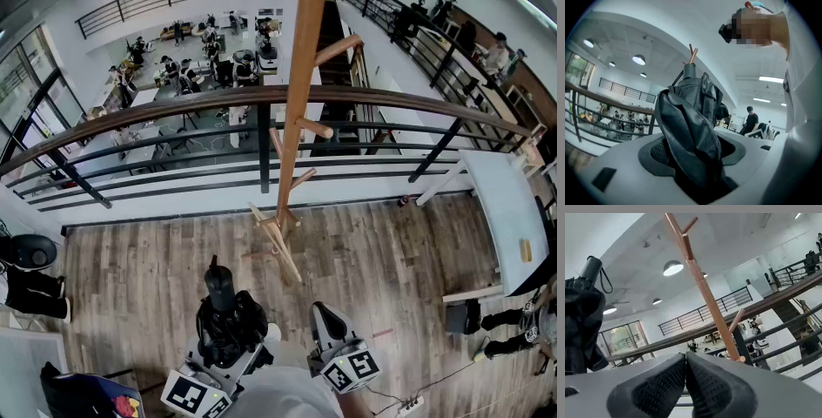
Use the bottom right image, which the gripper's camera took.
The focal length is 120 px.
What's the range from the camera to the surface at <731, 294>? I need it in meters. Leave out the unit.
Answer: 6.733
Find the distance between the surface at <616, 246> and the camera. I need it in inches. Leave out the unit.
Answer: 44.6
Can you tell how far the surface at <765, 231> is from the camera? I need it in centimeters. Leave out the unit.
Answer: 511.8
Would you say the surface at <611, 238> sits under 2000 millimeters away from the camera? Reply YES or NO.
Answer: YES.
